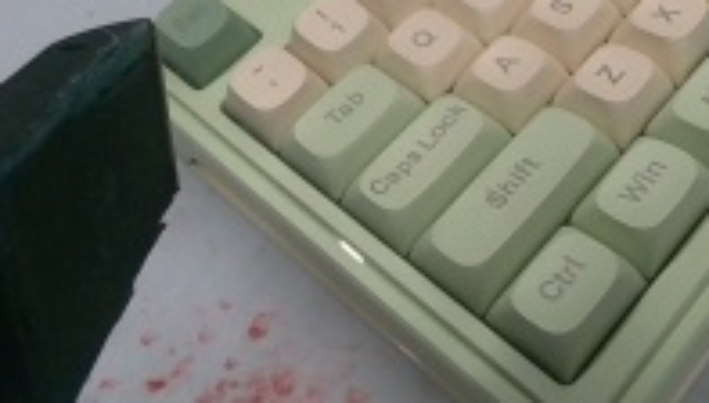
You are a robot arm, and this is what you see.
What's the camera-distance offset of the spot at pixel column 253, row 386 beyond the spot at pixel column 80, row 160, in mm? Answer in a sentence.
It's 86 mm farther away.
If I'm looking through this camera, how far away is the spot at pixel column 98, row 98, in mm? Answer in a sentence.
The depth is 87 mm.
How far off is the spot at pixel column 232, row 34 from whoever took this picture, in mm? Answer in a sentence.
I'd say 178 mm.
